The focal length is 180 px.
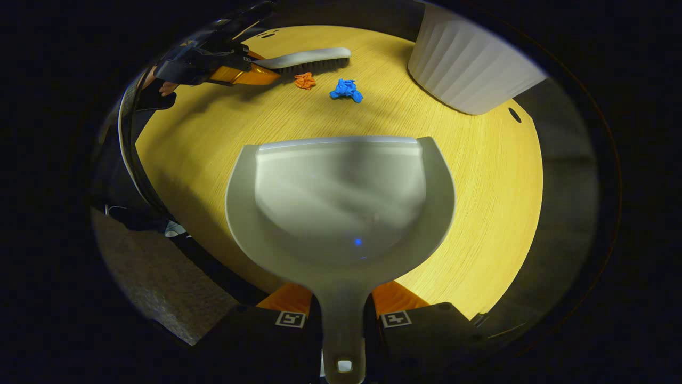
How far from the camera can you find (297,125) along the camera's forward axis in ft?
0.667

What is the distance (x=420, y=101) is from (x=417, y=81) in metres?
0.050

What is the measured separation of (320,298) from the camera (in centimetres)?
9.2

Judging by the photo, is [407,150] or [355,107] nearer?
[407,150]

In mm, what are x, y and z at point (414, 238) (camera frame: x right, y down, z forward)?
(64, 42, 138)

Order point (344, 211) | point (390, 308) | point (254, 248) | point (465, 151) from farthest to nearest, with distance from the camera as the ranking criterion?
point (465, 151) → point (344, 211) → point (254, 248) → point (390, 308)

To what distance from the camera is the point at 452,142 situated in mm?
198

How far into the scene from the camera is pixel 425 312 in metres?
0.061

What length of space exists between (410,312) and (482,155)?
27.0 centimetres

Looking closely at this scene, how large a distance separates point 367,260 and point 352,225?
0.039m

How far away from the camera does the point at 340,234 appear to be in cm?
15.5

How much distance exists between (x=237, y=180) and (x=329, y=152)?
3.84 inches

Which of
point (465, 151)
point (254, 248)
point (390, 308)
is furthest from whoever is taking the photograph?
point (465, 151)

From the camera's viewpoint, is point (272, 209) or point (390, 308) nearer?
point (390, 308)

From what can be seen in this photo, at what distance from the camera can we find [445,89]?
0.559ft

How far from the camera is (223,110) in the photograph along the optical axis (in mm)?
208

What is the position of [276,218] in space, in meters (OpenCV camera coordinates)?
(-0.065, 0.025, 0.159)

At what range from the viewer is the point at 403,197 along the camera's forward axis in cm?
15.8

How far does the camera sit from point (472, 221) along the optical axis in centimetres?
18.5

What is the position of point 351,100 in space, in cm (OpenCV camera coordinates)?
(1.4, -15.4, 20.7)

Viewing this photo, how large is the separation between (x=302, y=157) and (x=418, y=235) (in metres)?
0.141

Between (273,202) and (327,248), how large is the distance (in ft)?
0.245
